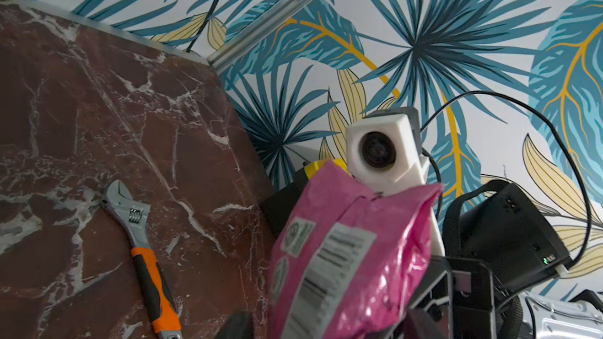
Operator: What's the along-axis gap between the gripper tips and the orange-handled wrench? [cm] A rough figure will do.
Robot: 20 cm
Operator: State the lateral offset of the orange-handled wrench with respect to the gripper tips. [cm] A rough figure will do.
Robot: 21 cm left
